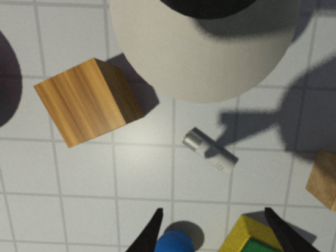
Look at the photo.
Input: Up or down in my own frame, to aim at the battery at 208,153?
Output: up
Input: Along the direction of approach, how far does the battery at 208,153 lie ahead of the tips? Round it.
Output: about 6 cm
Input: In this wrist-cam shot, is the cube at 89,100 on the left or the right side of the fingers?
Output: left
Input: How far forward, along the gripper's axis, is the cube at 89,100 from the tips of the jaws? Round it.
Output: about 3 cm
